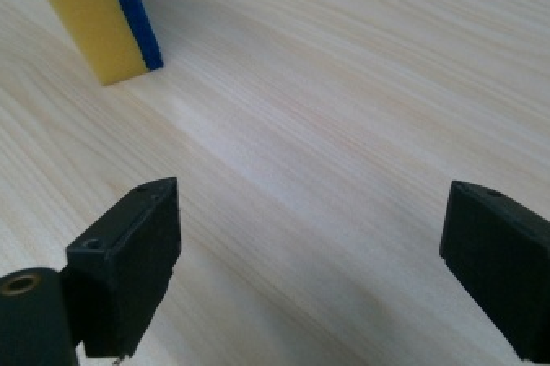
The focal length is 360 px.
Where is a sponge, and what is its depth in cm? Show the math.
Position in the image: (103, 25)
Endpoints: (68, 33), (143, 5)
Apparent size = sqrt((143 - 68)^2 + (33 - 5)^2) = 80 px
Real size: about 3.4 cm
Depth = focal length * real size / apparent size = 360 * 3.4 / 80 = 15.3 cm
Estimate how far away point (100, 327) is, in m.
0.066
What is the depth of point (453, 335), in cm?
12.3
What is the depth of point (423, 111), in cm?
17.1
